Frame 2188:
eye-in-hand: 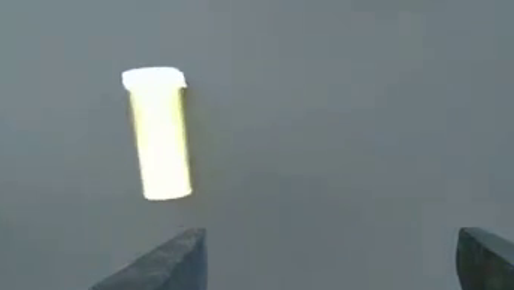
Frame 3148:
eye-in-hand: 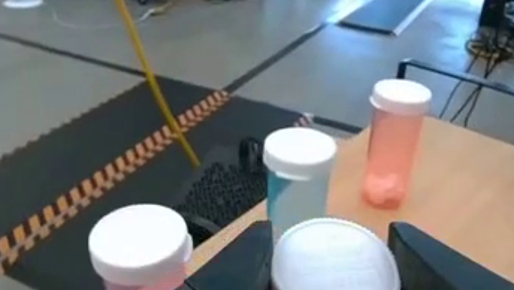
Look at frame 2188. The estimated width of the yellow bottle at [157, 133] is 25 millimetres.
